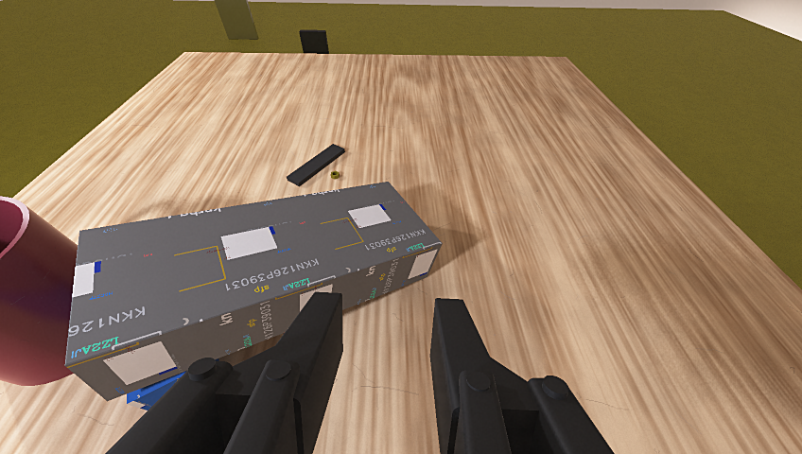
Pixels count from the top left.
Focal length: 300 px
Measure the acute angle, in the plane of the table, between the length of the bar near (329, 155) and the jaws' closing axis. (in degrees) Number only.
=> 59
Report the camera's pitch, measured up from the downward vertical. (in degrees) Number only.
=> 41
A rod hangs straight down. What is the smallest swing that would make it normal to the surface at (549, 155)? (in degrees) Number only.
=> 0
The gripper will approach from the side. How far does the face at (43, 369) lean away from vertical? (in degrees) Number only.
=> 0
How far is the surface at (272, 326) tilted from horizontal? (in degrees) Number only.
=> 90
